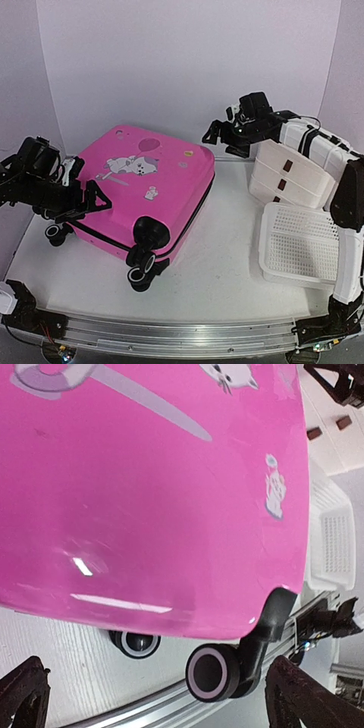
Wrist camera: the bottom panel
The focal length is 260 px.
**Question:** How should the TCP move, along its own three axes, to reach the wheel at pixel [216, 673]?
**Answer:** Right 4.7 centimetres / down 9.4 centimetres / forward 6.6 centimetres.

